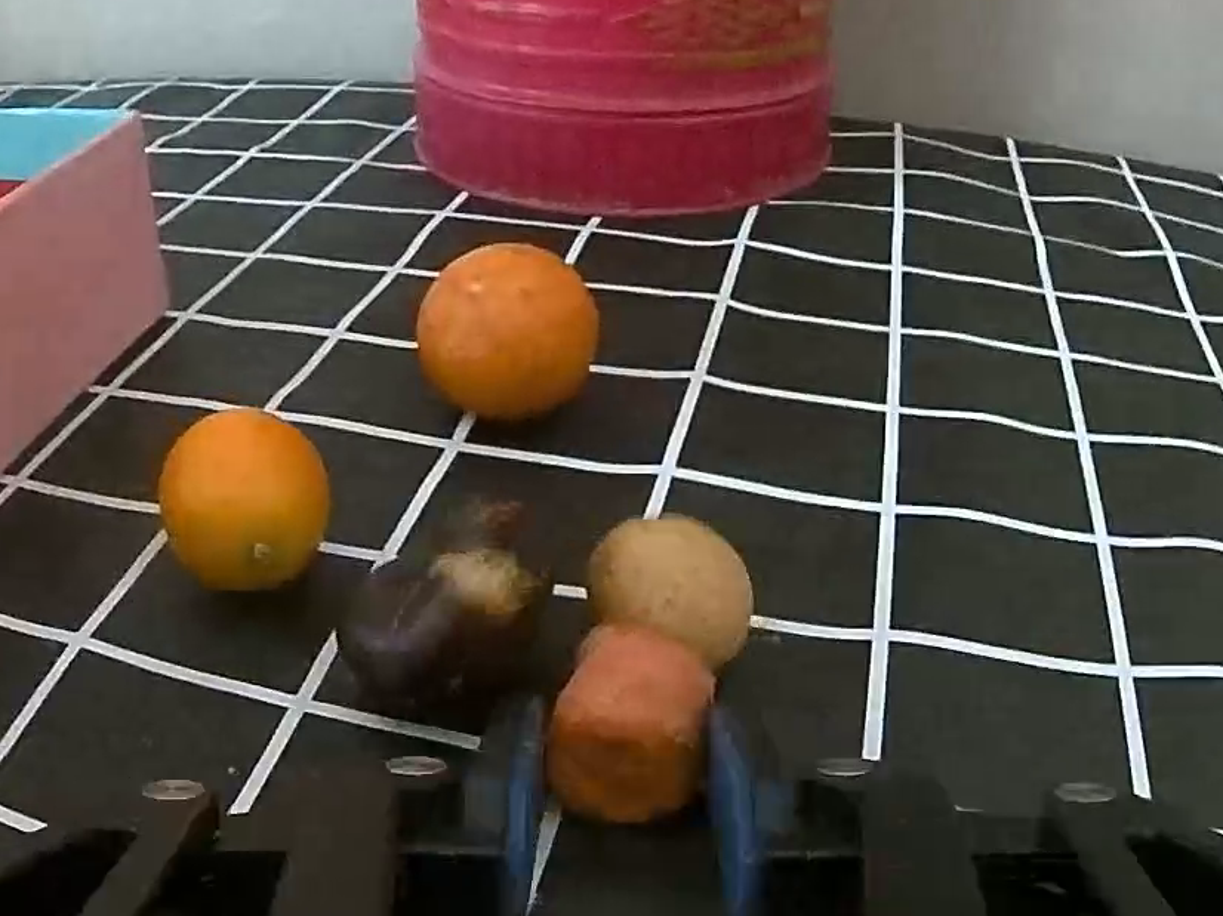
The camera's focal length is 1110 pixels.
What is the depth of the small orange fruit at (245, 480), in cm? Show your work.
Real size ≈ 3.2 cm
Endpoints: (245, 410), (245, 591)
Size in the image = 591 − 410 = 181 px
Depth = focal length × real size / size in the image = 1110 × 3.2 / 181 = 19.6 cm
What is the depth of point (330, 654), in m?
0.184
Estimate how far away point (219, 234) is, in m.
0.329
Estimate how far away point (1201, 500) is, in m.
0.225
